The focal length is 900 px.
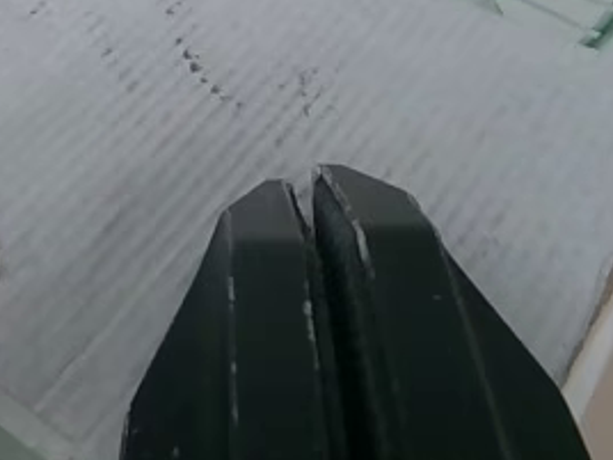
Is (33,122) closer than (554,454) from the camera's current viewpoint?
No

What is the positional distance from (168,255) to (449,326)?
39 mm

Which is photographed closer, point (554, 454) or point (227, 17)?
point (554, 454)

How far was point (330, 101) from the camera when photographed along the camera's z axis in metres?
0.116

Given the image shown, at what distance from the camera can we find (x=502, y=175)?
0.109 m

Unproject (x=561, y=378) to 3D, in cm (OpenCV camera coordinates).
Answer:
(2.5, 1.5, 9.4)

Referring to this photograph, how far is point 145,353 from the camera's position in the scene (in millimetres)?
94

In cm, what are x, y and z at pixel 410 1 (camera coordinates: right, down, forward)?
(1.5, -3.3, 12.8)

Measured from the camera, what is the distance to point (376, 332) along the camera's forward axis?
7.2 cm

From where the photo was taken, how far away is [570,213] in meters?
0.106

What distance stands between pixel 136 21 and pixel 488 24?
5.0 cm

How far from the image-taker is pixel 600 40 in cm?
12.5

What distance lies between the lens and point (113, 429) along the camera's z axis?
3.52 inches

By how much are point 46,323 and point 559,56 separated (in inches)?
2.92

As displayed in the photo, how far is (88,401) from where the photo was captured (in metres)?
0.091

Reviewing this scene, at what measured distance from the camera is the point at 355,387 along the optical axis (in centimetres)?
7.1

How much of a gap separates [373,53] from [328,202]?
34 mm

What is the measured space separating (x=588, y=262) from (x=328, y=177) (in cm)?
3.0

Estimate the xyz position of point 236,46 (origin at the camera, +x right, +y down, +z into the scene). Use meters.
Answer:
(-0.010, -0.025, 0.123)
